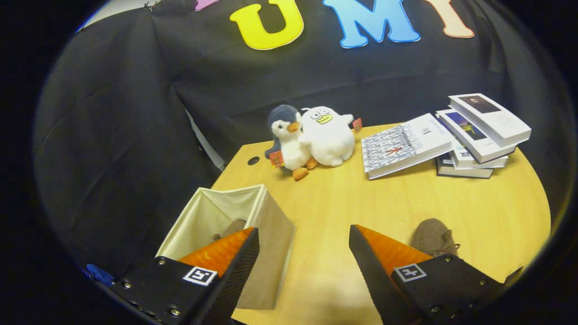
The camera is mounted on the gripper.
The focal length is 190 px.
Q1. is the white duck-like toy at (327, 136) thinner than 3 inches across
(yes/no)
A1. no

